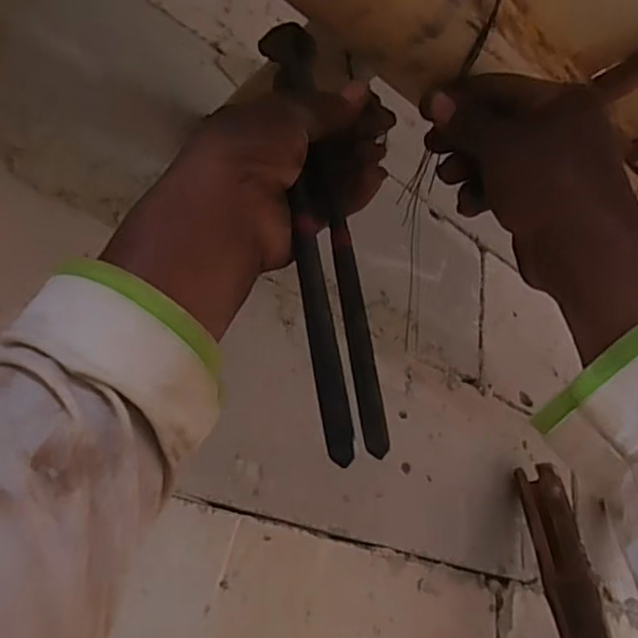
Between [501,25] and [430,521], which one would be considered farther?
[501,25]

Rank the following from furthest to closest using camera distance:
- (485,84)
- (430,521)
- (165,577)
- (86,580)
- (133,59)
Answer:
1. (430,521)
2. (133,59)
3. (165,577)
4. (485,84)
5. (86,580)

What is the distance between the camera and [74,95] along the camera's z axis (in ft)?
1.591

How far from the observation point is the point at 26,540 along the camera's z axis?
0.163 metres

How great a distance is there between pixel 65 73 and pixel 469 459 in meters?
0.532

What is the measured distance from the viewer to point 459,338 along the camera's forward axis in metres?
0.785

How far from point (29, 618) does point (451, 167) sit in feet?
0.909

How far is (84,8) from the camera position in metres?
0.514

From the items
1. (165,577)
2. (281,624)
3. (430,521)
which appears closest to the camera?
(165,577)

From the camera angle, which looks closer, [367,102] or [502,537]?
[367,102]

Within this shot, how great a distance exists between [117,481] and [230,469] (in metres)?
0.304

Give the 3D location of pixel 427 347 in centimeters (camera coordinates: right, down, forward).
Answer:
(12.5, 3.3, 71.5)

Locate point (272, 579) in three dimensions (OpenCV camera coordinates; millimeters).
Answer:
(-36, 200, 478)

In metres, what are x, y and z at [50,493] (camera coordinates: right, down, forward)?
(-0.074, 0.048, 0.172)

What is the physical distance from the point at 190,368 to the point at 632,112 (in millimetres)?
1517

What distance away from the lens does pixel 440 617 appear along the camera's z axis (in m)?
0.589

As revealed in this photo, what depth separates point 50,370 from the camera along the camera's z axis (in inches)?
7.50

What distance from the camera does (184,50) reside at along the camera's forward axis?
58.2cm

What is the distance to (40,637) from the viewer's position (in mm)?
164

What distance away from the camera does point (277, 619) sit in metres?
0.472

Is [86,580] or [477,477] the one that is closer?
[86,580]

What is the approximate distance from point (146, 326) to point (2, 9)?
39.3cm

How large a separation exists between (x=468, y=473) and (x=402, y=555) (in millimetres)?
134
